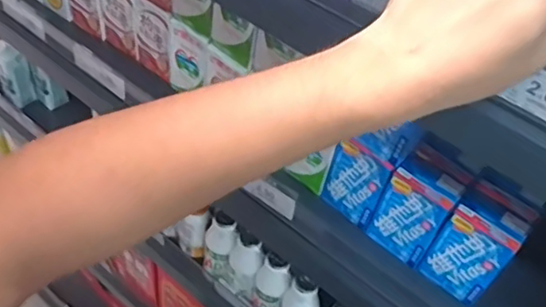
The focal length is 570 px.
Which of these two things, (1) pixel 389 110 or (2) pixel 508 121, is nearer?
(1) pixel 389 110

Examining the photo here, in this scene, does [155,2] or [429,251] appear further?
[155,2]

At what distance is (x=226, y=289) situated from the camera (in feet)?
2.773

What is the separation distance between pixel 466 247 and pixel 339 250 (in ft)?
0.496

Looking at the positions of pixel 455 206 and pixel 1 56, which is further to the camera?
pixel 1 56

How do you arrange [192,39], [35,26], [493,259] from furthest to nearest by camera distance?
[35,26] → [192,39] → [493,259]

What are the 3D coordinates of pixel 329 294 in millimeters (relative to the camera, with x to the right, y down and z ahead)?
(71, 183, 731)

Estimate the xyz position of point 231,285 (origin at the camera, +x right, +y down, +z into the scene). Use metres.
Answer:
(-0.062, 0.196, 0.834)

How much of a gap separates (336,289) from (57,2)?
56.0 centimetres

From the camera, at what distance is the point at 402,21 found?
1.032ft

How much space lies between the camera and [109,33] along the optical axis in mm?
797

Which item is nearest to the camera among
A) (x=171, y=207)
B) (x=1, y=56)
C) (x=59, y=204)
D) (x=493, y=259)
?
(x=59, y=204)

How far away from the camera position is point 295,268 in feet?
2.461

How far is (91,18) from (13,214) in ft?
1.842

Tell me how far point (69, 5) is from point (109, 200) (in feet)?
1.964

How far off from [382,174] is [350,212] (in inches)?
3.05

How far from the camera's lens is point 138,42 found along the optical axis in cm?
77.1

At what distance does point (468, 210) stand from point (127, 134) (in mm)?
360

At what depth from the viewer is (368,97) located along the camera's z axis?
303mm

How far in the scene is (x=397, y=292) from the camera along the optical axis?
0.634m

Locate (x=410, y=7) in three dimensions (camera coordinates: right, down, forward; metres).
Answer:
(0.073, -0.077, 0.315)

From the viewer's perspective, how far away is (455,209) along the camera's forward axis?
547 millimetres

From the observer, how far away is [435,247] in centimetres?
58.4
